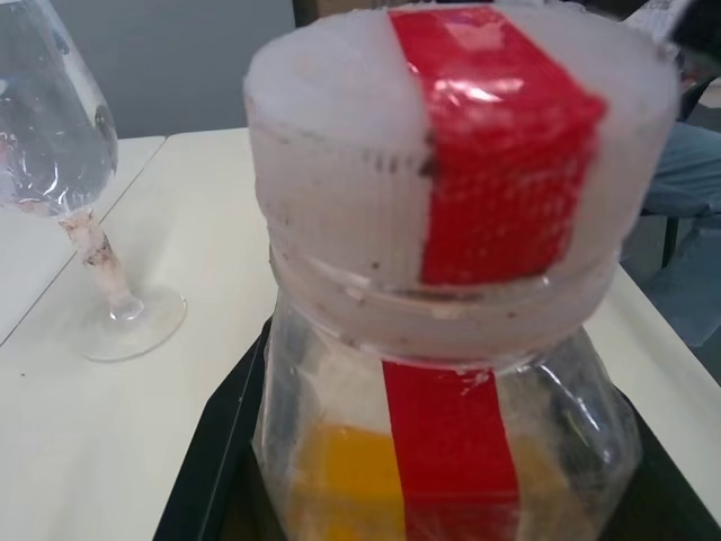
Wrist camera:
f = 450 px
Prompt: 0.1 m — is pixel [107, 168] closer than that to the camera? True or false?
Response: false

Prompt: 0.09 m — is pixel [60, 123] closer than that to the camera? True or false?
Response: false

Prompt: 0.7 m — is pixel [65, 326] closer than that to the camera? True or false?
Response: true

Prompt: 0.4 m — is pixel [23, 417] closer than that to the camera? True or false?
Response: true

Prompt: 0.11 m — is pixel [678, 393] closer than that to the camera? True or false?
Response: false

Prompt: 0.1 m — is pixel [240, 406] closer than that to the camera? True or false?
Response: true

